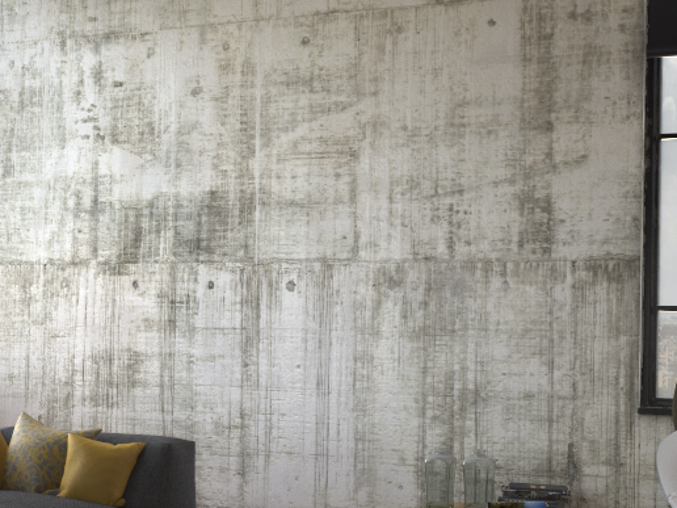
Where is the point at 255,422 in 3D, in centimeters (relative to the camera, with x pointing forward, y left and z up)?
(777, 56, -113)

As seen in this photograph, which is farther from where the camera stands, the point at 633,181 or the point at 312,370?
the point at 312,370

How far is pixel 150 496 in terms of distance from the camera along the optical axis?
5.19 m

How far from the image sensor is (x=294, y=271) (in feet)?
25.5

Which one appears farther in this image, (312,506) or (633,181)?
(312,506)

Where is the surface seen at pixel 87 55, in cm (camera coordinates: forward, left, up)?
(852, 183, 144)

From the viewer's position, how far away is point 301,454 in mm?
7627

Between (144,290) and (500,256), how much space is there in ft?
8.37

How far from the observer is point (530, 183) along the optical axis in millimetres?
7238

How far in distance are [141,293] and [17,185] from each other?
1345 millimetres

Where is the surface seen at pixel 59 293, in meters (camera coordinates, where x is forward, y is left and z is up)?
(8.43, 2.03, -0.29)

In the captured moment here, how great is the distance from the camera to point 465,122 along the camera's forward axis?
7.43 m

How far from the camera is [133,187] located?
8281 millimetres

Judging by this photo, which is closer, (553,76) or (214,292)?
(553,76)

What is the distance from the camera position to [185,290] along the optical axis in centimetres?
805

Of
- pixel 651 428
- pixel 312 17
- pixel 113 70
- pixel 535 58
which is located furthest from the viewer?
pixel 113 70

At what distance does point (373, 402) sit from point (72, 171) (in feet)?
9.33

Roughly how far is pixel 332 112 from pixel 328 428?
209 centimetres

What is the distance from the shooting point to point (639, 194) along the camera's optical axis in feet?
22.9

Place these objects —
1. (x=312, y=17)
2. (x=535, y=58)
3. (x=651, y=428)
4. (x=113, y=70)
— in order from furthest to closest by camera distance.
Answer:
(x=113, y=70) > (x=312, y=17) > (x=535, y=58) > (x=651, y=428)

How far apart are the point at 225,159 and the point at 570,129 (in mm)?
2359

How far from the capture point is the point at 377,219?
24.9ft

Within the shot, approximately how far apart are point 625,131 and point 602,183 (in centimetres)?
33
